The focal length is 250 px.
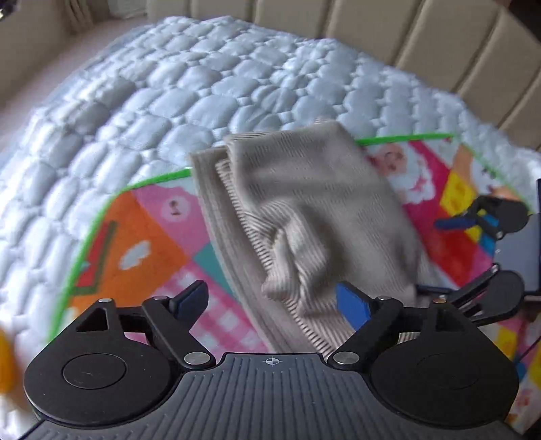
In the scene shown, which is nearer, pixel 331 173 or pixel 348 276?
pixel 348 276

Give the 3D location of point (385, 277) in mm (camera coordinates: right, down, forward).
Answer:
(117, 55, 237)

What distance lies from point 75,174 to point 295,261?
1.043 feet

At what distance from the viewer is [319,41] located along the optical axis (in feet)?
1.581

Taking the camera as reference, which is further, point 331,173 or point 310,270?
point 331,173

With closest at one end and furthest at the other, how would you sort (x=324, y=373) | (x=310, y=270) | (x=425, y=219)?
(x=324, y=373) < (x=310, y=270) < (x=425, y=219)

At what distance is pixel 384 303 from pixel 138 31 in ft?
2.571

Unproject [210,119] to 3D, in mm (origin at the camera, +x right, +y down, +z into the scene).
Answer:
(-86, -145, 328)

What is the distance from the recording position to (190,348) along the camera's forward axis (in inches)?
2.53

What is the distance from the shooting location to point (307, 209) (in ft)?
0.815

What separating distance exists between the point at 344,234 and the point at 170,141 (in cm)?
24.6

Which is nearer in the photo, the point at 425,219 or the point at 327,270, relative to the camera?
the point at 327,270

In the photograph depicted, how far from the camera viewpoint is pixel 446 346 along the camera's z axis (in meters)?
0.057

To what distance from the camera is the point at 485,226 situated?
0.671ft

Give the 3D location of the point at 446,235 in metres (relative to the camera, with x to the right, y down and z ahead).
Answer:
(0.250, 0.018, 0.301)

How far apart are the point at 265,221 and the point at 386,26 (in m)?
0.553

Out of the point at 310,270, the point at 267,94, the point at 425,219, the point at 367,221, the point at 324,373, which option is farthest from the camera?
the point at 267,94

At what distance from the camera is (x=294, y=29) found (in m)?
0.489

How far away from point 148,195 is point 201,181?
6.8 centimetres

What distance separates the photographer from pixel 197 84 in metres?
0.358

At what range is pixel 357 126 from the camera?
363mm

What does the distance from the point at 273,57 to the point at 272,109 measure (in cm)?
17.5

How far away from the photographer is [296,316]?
19.6 cm
